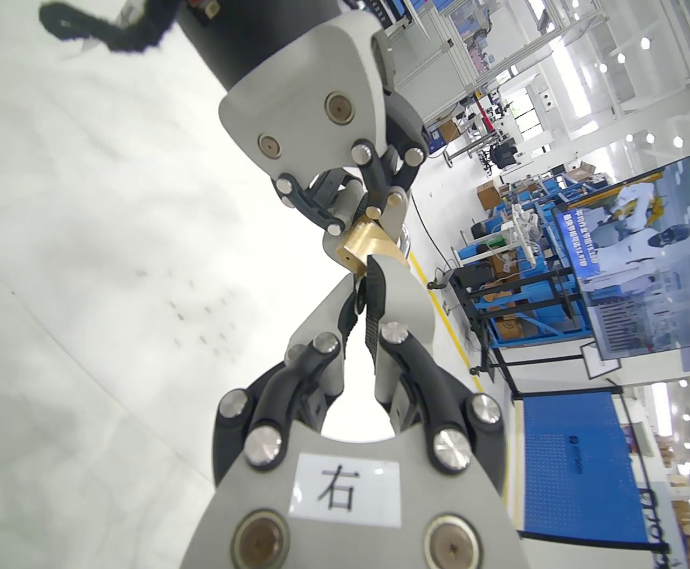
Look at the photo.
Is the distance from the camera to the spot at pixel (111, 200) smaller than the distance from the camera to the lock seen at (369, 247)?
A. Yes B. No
B.
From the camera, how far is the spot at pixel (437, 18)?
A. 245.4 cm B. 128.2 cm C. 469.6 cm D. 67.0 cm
A.
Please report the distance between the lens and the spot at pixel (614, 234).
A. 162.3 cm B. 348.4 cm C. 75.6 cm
A.
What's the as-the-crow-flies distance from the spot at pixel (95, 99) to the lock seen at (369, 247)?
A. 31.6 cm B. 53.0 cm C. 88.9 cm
A.
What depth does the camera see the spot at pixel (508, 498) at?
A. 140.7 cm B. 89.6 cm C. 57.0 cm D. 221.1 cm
D.
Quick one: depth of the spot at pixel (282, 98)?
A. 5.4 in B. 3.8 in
B.
